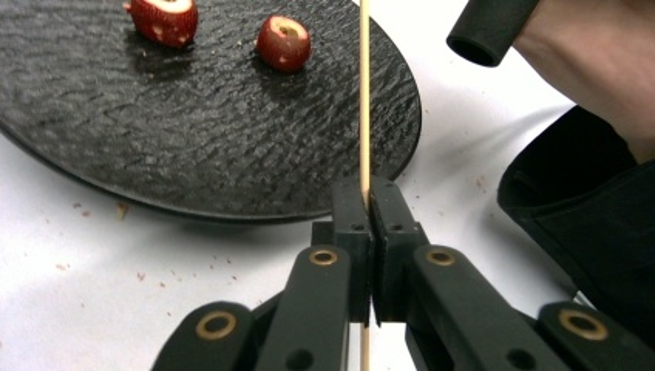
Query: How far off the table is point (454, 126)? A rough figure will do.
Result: Approximately 0 mm.
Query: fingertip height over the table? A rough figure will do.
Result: Approximately 39 mm.
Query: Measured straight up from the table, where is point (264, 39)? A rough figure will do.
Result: Approximately 22 mm.
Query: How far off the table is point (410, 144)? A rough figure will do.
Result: Approximately 22 mm.
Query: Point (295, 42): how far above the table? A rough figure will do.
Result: Approximately 26 mm.
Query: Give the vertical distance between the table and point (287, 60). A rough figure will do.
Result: Approximately 18 mm.
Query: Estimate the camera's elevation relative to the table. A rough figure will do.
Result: Approximately 126 mm.
